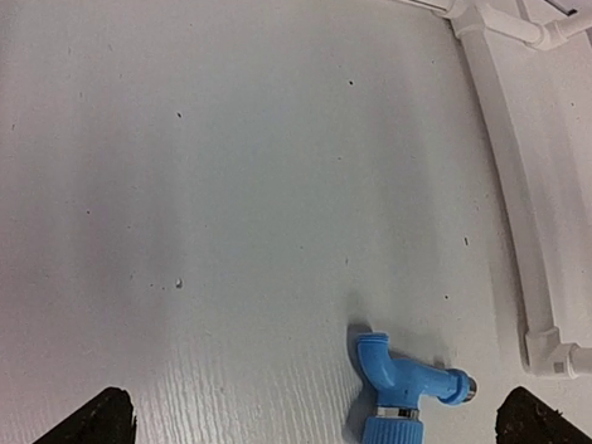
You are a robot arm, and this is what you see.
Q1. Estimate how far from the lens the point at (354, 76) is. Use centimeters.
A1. 30.7 cm.

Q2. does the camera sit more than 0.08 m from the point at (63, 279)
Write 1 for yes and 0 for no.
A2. 1

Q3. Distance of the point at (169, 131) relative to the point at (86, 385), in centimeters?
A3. 14.5 cm.

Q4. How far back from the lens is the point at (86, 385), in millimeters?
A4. 189 mm.

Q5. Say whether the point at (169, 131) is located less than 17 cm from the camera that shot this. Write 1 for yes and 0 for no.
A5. 0

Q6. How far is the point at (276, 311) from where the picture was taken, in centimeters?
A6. 24.6 cm.

